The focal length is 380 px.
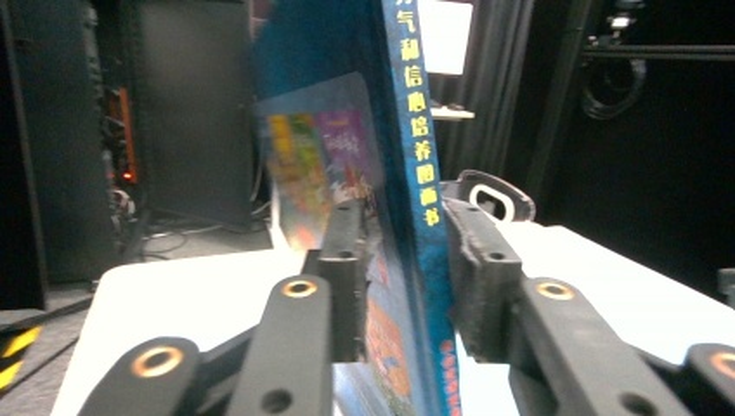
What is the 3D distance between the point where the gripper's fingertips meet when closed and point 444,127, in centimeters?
255.4

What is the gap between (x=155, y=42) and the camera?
162.0 cm

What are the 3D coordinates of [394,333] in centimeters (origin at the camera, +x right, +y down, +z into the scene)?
(0.8, 4.0, 12.1)

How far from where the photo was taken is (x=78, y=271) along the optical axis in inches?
54.50

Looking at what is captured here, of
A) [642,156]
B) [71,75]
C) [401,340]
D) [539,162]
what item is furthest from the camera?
[539,162]

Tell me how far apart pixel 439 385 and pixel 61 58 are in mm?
1496

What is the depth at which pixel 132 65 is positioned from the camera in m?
1.65

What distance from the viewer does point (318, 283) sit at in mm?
71

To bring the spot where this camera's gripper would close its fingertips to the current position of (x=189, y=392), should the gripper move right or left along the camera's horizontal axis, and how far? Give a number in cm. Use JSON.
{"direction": "left", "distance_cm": 3.4}

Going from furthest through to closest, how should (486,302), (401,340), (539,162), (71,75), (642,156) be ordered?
1. (539,162)
2. (642,156)
3. (71,75)
4. (401,340)
5. (486,302)

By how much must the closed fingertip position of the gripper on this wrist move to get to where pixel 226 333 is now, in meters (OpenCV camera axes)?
(-0.161, 0.125, 0.285)

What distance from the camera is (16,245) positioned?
1.10 meters

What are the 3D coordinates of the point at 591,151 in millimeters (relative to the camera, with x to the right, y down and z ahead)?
(929, -240, 1557)

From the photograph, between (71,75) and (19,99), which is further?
(71,75)

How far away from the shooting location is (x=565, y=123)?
159.2 cm

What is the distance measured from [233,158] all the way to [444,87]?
4.697ft

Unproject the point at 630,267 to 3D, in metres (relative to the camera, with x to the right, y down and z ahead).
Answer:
(0.443, 0.099, 0.633)

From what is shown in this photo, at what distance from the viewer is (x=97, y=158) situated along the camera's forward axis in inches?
50.24

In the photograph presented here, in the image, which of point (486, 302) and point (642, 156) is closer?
point (486, 302)

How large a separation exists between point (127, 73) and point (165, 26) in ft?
0.92

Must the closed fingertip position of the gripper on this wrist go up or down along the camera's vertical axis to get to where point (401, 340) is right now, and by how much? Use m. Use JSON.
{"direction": "down", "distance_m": 0.033}

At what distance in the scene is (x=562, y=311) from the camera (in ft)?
0.21

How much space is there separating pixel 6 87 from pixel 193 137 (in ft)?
2.54

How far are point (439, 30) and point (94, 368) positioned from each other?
1.99 meters

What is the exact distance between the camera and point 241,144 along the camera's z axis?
65.07 inches

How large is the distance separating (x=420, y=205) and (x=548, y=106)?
5.672 feet

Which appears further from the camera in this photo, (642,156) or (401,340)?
(642,156)
